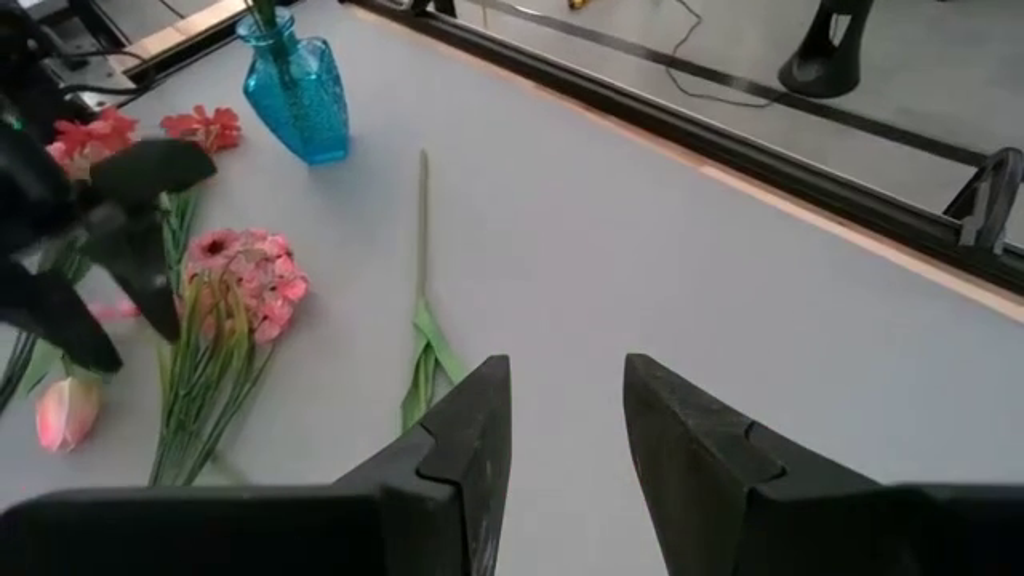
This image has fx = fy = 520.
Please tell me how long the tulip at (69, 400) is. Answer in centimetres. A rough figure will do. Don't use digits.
Five centimetres
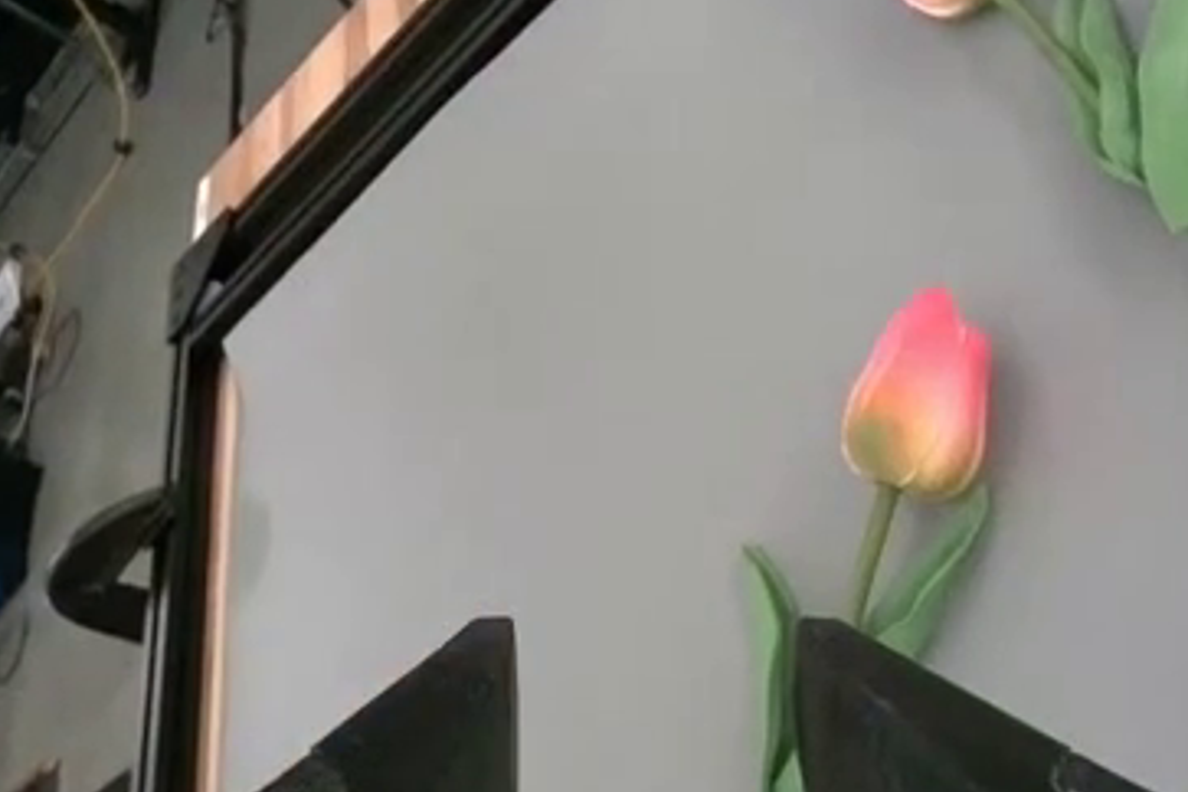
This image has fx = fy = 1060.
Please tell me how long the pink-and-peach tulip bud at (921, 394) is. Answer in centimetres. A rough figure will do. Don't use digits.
Four centimetres
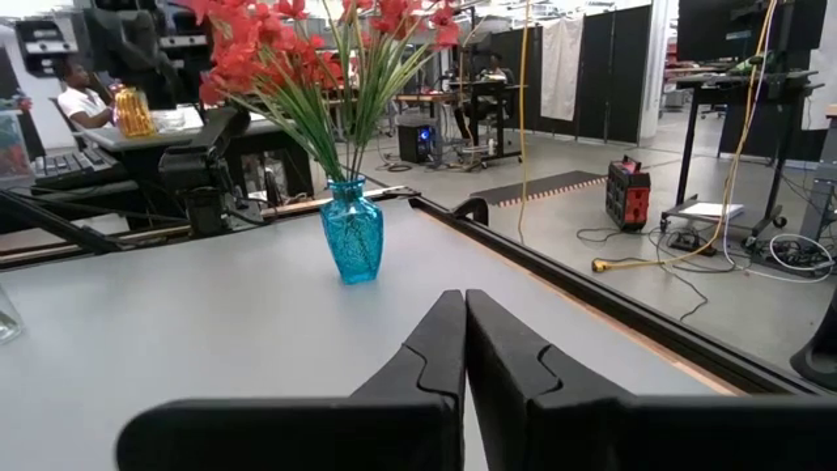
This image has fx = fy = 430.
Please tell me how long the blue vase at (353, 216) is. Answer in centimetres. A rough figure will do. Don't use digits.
Thirteen centimetres
